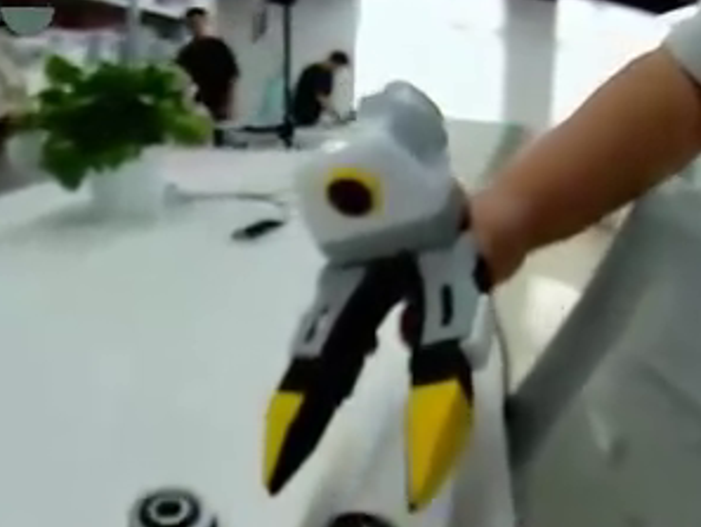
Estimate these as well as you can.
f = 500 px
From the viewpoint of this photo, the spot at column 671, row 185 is 31 cm away.
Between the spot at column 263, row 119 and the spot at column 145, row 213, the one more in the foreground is the spot at column 145, row 213.
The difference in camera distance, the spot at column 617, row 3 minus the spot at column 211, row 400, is 359 cm.
